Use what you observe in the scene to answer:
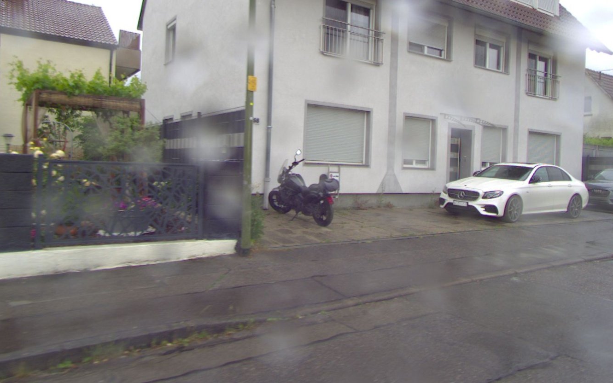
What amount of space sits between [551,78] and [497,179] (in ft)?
29.6

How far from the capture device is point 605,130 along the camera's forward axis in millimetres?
29069

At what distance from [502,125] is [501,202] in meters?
6.12

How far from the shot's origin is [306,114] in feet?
38.6

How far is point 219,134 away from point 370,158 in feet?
20.7

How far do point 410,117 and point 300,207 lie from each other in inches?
242

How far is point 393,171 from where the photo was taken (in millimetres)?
13592

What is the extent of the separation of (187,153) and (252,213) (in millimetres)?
2306

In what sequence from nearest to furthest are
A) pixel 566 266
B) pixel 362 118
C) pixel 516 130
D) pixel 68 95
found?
pixel 566 266 → pixel 68 95 → pixel 362 118 → pixel 516 130

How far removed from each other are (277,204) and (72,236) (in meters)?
5.10

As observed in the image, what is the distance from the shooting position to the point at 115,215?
5841mm

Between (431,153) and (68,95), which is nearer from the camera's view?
(68,95)

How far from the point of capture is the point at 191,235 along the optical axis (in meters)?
6.47

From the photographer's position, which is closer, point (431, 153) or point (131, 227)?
point (131, 227)

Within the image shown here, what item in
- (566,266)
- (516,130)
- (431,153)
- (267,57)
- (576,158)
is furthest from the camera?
(576,158)

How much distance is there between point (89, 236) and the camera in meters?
6.32

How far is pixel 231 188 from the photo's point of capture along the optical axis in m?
6.60

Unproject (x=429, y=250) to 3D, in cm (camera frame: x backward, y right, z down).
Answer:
(-762, 199, 92)

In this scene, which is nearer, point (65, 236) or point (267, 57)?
point (65, 236)

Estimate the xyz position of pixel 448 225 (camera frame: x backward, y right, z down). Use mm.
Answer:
(-10067, 3044, 700)

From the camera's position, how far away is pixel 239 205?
649 centimetres

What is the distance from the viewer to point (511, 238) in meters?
9.20

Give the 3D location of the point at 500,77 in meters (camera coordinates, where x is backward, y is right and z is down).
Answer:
(-16.37, 6.84, -3.90)
